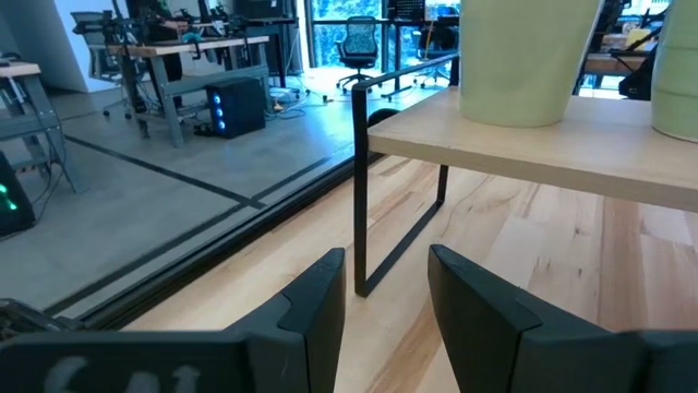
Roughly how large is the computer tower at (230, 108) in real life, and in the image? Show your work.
True size ≈ 51.4 cm
Edge pixels: (211, 112), (266, 103)
Size in the image = √((266 - 211)² + (112 - 103)²) = 56 px
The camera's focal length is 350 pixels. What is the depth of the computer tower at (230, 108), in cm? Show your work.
Distance from the camera = focal length · true size / size in the image = 350 · 51.4 / 56 = 321.2 cm
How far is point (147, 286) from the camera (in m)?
0.313
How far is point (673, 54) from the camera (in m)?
0.211
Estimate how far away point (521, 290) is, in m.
0.073
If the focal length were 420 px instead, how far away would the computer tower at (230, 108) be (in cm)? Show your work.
Distance from the camera = focal length · true size / size in the image = 420 · 51.4 / 56 = 385.5 cm
